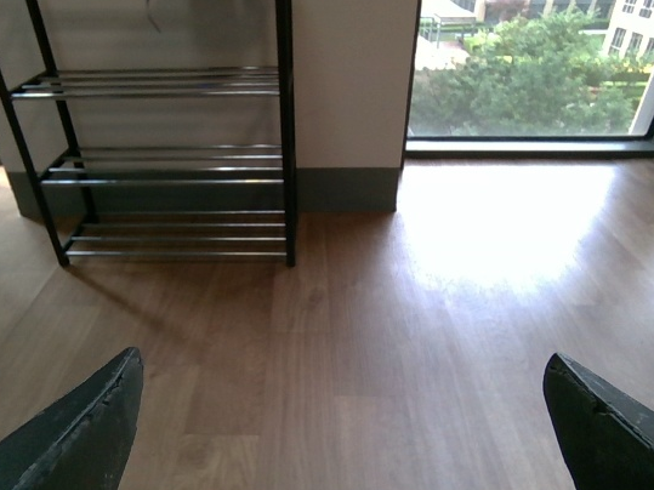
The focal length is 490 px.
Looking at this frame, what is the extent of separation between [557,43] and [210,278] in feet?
3.69

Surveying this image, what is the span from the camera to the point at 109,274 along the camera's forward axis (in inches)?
39.29

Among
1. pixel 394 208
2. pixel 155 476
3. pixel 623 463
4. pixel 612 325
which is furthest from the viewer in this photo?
pixel 394 208

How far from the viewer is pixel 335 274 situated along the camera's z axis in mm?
1011

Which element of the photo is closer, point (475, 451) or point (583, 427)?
point (583, 427)

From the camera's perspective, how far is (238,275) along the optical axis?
100.5 centimetres

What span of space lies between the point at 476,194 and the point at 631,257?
39.8 centimetres

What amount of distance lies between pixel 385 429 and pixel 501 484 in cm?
16.3

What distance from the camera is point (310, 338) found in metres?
0.84

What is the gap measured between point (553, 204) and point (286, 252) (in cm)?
73.0

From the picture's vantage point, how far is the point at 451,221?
47.45 inches

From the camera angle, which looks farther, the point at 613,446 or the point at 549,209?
the point at 549,209

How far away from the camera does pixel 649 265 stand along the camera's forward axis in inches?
41.22

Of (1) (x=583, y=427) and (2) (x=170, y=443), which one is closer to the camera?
(1) (x=583, y=427)

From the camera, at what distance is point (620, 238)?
1138mm

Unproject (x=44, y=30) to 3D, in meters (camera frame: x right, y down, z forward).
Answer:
(-0.543, -0.412, 0.905)

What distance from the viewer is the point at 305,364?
79.0 centimetres

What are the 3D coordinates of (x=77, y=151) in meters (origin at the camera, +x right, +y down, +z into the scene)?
(-0.565, -0.213, 1.068)

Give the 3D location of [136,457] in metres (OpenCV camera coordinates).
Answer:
(-0.261, 0.292, 0.639)

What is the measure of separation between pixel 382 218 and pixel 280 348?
0.52 meters

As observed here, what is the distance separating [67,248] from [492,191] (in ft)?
3.55

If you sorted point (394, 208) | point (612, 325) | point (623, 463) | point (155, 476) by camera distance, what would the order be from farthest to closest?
point (394, 208)
point (612, 325)
point (155, 476)
point (623, 463)

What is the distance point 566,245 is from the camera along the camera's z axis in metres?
1.11
